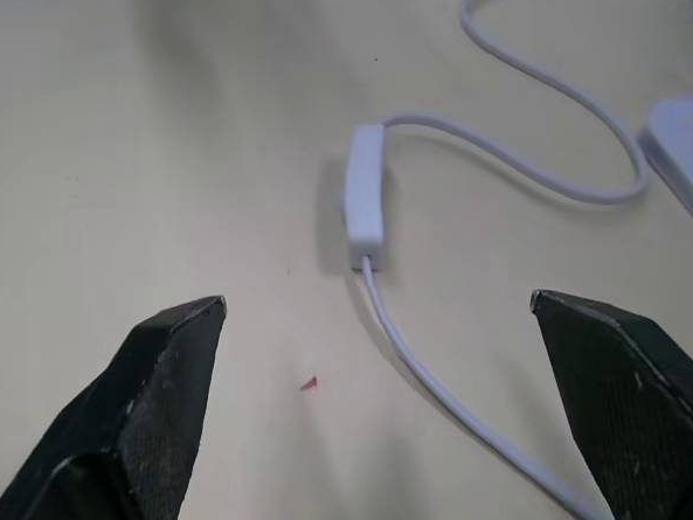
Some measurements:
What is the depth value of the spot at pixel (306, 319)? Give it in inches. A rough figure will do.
It's about 7 inches away.
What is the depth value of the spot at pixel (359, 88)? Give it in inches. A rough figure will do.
It's about 9 inches away.
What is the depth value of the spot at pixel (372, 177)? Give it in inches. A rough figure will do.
It's about 7 inches away.
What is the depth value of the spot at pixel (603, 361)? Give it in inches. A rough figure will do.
It's about 3 inches away.
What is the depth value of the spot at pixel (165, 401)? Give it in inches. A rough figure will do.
It's about 3 inches away.
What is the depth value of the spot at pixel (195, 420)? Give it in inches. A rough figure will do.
It's about 3 inches away.
